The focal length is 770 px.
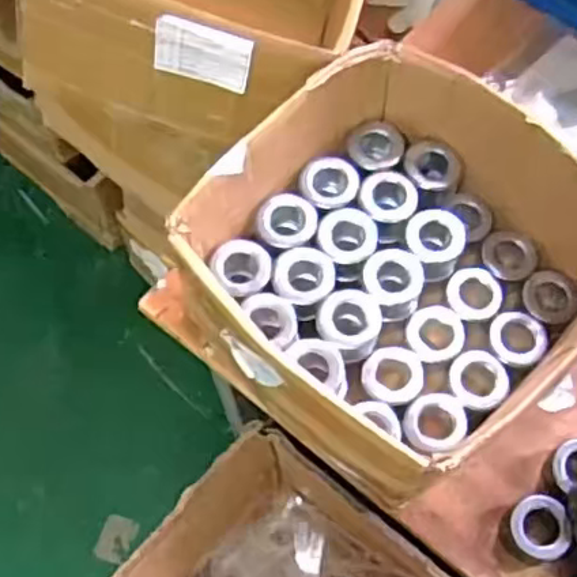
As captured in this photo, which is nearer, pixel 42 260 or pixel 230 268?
pixel 230 268

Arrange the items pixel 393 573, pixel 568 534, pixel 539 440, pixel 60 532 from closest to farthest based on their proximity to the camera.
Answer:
pixel 568 534
pixel 539 440
pixel 393 573
pixel 60 532

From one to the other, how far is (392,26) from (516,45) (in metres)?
0.289

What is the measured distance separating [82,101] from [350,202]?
36.5cm

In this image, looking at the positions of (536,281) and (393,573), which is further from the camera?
(393,573)

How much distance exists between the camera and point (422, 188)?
82.3 cm

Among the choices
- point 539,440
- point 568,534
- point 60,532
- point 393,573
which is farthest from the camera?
point 60,532

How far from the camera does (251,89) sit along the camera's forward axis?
782 millimetres

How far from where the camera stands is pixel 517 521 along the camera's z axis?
2.285ft

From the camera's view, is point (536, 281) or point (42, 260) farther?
point (42, 260)

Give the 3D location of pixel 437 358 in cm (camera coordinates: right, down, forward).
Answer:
(15.0, 7.1, 76.0)

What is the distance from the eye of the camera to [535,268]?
0.827 m

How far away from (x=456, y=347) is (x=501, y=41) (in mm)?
434

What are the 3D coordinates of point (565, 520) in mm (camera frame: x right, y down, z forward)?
(262, 220, 701)

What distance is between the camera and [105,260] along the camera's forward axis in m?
1.553

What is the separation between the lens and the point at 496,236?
2.751 ft

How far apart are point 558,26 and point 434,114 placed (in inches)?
12.49

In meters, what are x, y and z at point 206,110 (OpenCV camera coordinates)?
(-0.085, -0.182, 0.824)

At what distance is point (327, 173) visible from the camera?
0.816 meters

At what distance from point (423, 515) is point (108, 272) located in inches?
38.55

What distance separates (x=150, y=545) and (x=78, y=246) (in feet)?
3.014

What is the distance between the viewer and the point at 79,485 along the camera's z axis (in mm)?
1459

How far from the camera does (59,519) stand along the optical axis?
1.434 metres
